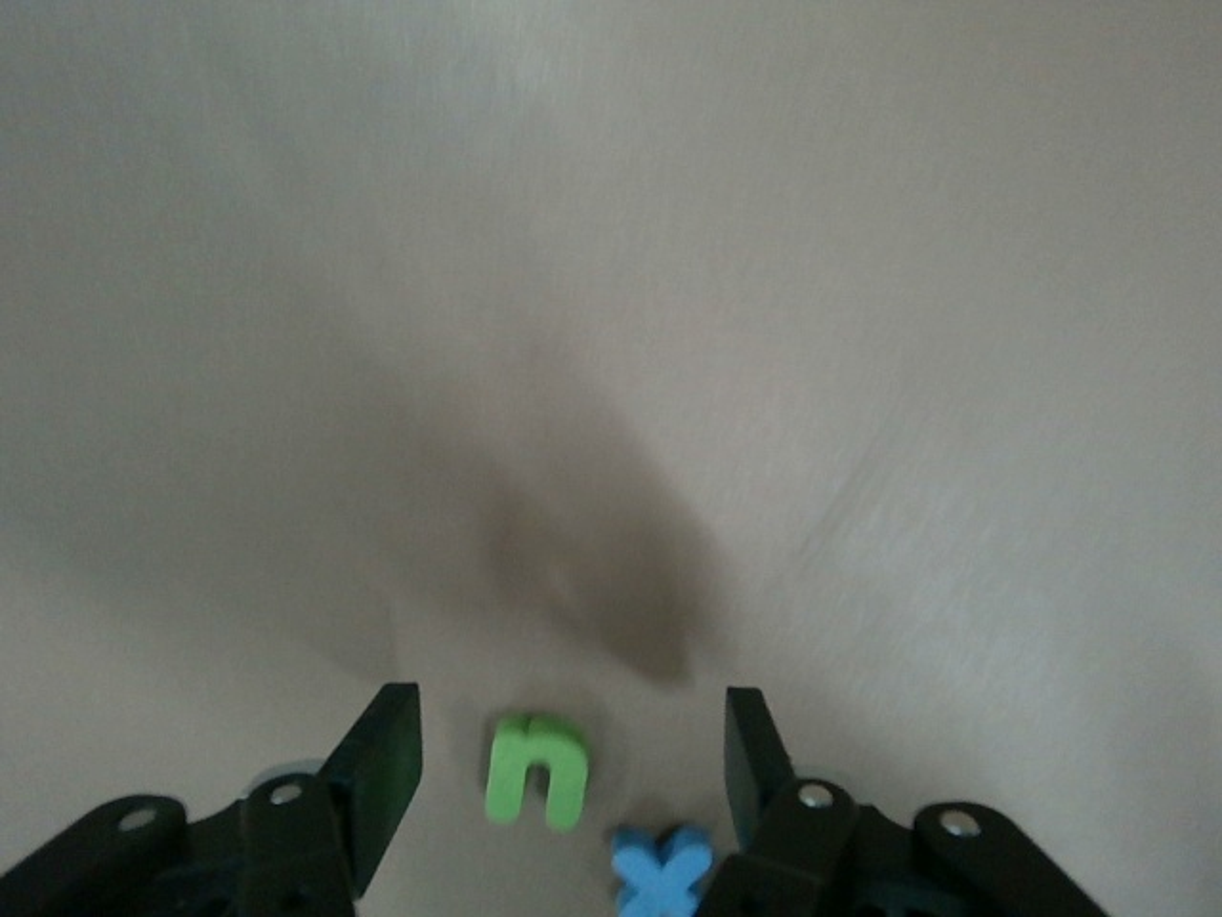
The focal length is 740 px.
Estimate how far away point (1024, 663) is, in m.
0.179
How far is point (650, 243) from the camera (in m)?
0.160
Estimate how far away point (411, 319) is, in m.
0.161
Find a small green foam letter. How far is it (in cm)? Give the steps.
Position in the image: (548, 744)
Endpoints: (489, 765), (586, 777)
Apparent span = √((586 − 489)² + (777 − 765)²) = 98 px
Physical span ≈ 2.3 cm
Distance from the camera = focal length × physical span ÷ apparent span = 740 × 2.3 ÷ 98 = 17.4 cm
